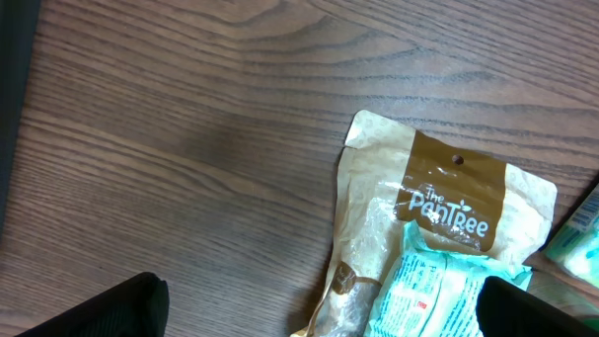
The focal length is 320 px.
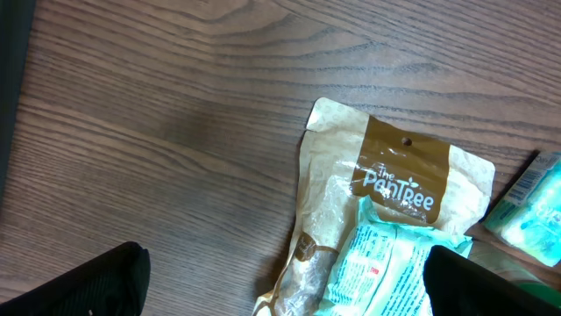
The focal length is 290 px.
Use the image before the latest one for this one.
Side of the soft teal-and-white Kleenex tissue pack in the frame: right.
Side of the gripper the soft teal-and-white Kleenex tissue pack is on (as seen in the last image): right
